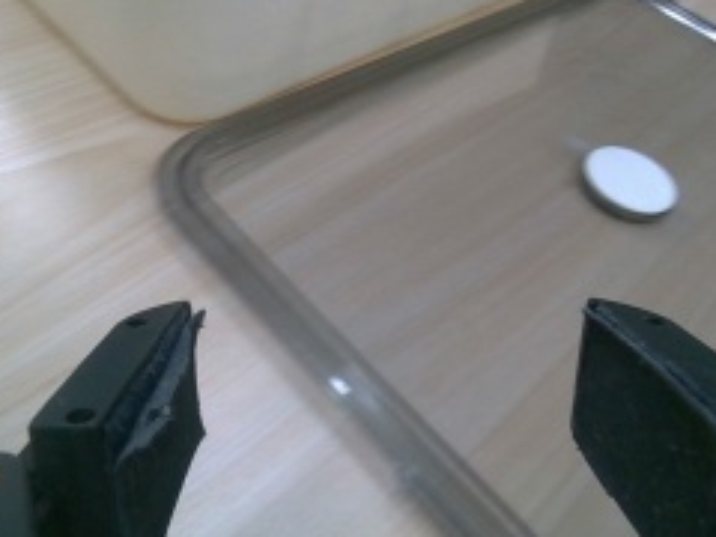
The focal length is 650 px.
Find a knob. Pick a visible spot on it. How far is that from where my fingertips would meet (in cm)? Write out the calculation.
Where the fingertips would meet: at (380, 347), depth ≈ 11.4 cm
Knob: at (630, 180), depth ≈ 24.7 cm
Forward = object depth − fingertip depth = 24.7 − 11.4 = 13.3 cm
Right of the fingertips ≈ 10.7 cm
Down from the fingertips ≈ -5.5 cm
Distance = √(forward² + right² + down²) = √(13.3² + 10.7² + (-5.5)²) = 17.9 cm
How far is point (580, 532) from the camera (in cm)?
16.8
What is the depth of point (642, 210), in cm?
23.8
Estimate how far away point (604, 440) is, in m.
0.09
